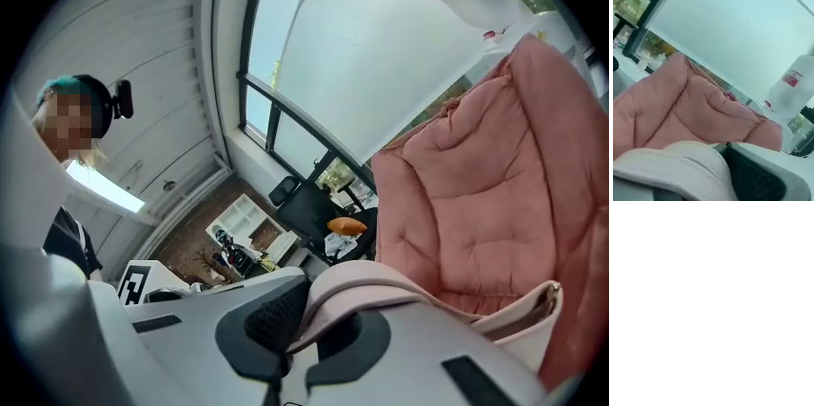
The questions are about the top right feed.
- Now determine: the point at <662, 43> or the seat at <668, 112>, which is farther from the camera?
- The point at <662, 43>
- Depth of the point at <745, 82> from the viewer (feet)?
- Approx. 4.8 feet
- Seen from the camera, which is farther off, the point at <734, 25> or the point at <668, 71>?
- The point at <734, 25>
